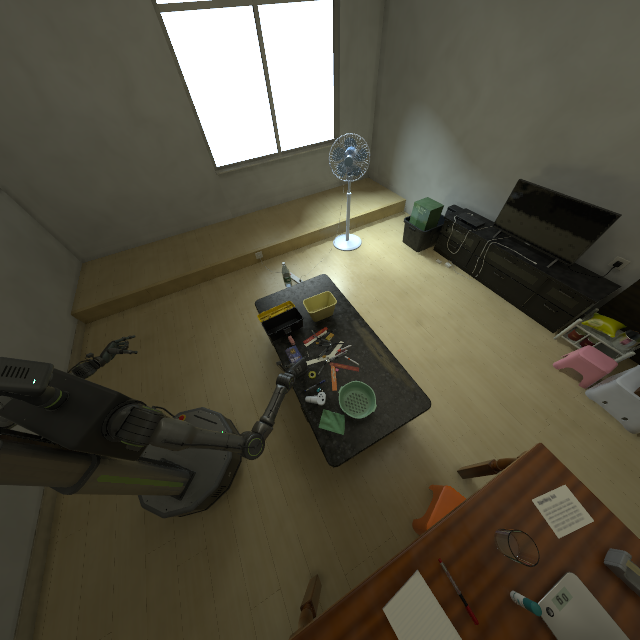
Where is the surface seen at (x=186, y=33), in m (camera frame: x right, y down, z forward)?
(-1.241, -2.664, 2.140)

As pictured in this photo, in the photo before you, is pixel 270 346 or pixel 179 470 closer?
pixel 179 470

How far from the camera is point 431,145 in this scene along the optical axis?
2718 mm

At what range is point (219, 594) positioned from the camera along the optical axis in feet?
4.057

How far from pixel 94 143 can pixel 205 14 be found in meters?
1.596

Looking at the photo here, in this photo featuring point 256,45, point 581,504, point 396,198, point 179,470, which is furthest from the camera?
point 396,198

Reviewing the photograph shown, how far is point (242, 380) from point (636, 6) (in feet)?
11.340

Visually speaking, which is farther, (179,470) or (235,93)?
(235,93)

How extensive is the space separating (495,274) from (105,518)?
3.675 meters

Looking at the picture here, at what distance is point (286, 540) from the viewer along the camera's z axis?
1350 millimetres

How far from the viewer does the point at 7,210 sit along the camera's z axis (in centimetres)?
217.1

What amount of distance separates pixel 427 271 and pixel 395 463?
6.671ft

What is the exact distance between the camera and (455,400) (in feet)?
5.813

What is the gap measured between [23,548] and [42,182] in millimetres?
3052

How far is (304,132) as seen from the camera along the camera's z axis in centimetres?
312.1

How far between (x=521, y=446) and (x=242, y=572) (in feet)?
6.238

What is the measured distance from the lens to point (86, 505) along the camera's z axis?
1.512m

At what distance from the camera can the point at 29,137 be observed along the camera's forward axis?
6.833ft

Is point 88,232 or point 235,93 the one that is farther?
point 88,232

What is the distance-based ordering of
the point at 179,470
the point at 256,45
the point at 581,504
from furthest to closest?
the point at 256,45, the point at 179,470, the point at 581,504

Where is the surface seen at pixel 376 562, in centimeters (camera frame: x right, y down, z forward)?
(31.2, 134.1, 127.3)

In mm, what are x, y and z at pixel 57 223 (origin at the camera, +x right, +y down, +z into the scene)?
(-2914, -1071, 2555)

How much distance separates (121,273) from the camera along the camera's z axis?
2729mm
